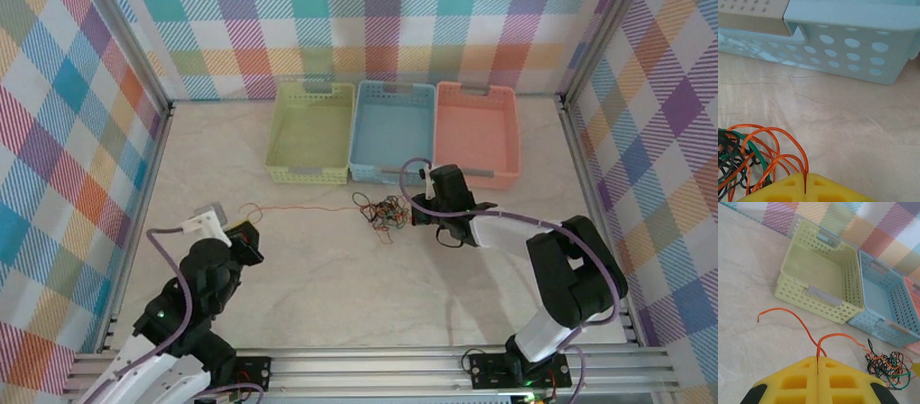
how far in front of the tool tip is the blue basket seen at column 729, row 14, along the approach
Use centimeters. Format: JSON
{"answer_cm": 3.7}

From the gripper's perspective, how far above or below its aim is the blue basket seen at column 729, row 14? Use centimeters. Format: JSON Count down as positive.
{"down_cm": -7.6}

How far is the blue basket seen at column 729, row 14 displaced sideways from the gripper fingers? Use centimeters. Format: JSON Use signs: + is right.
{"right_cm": -3.8}

